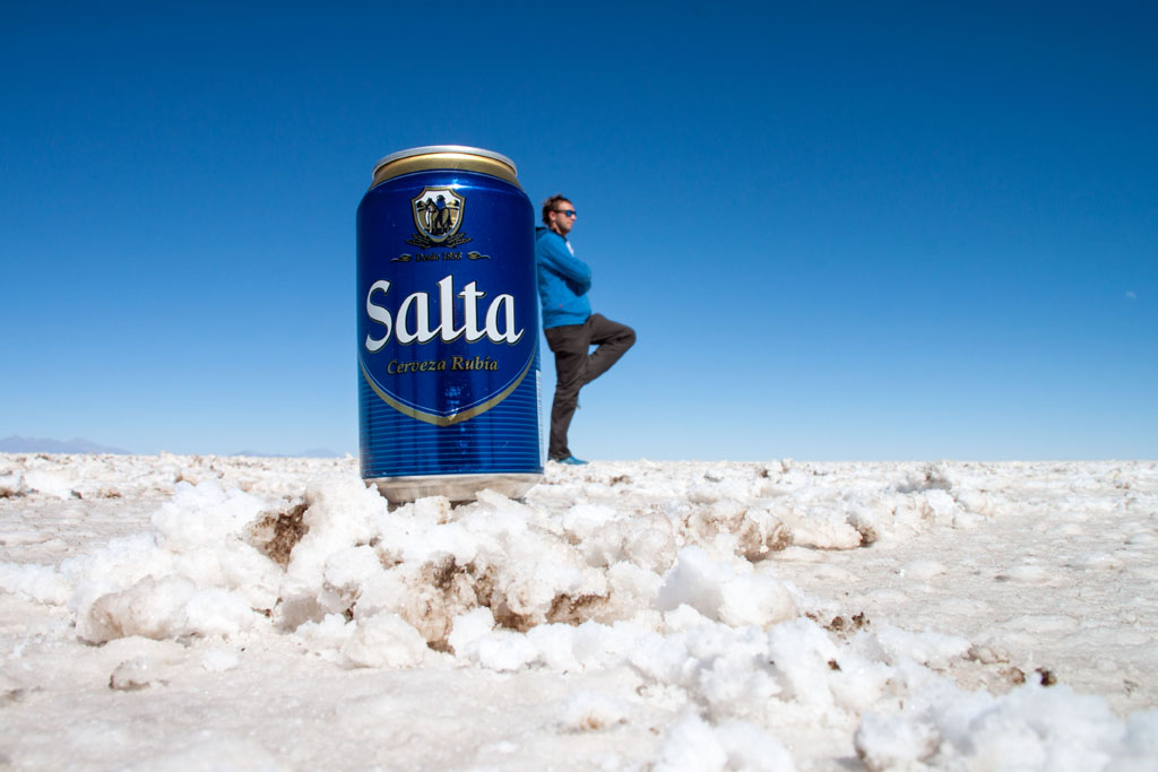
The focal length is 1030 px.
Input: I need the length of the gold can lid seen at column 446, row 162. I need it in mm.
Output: About 50 millimeters
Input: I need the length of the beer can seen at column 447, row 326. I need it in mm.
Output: About 127 millimeters
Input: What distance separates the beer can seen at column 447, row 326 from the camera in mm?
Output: About 364 millimeters
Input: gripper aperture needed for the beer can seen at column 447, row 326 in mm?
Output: About 63 millimeters
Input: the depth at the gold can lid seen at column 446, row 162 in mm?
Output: About 376 millimeters
